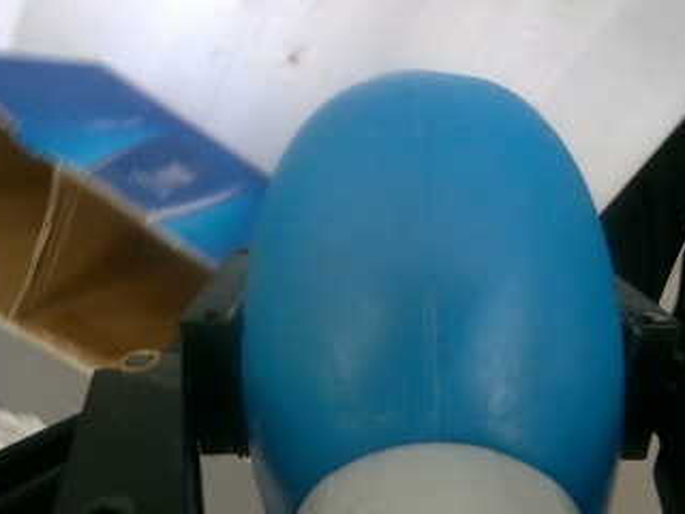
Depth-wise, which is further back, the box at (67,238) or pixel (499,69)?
Pixel (499,69).

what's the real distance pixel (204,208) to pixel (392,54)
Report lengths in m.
0.178 m.

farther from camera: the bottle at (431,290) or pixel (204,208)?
Pixel (204,208).

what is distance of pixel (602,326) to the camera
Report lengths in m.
0.068 m.

